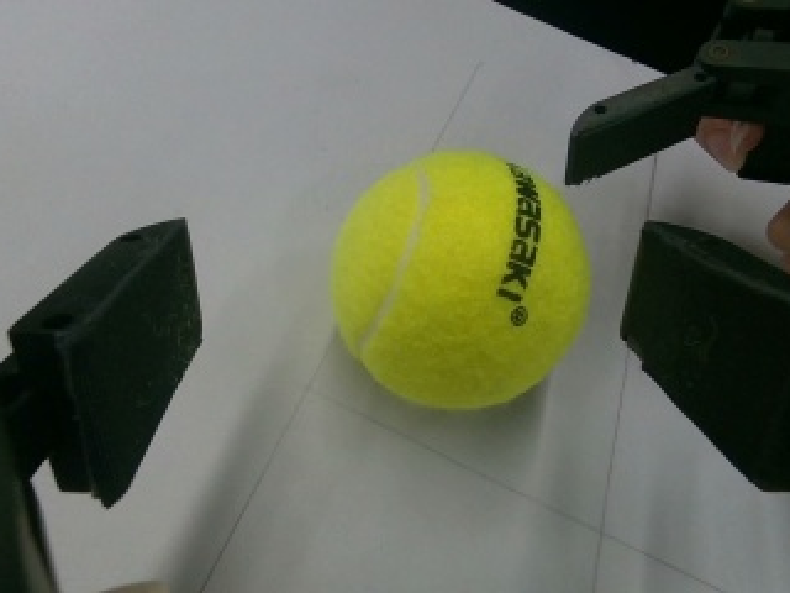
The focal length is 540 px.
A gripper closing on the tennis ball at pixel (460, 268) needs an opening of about 61 mm.
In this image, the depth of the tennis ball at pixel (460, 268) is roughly 112 mm.
